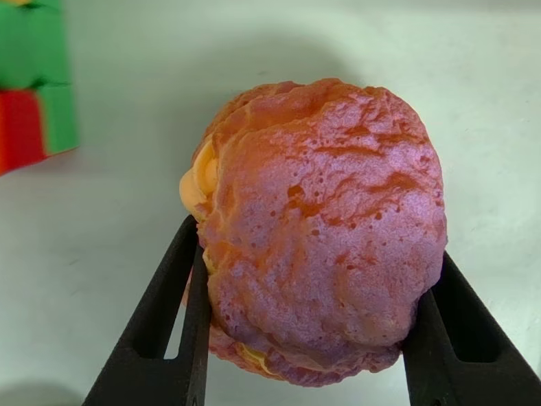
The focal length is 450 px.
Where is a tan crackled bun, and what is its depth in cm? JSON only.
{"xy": [312, 181], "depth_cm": 8.9}
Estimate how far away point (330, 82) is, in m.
0.103
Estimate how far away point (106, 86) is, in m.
0.133
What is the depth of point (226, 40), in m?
0.128
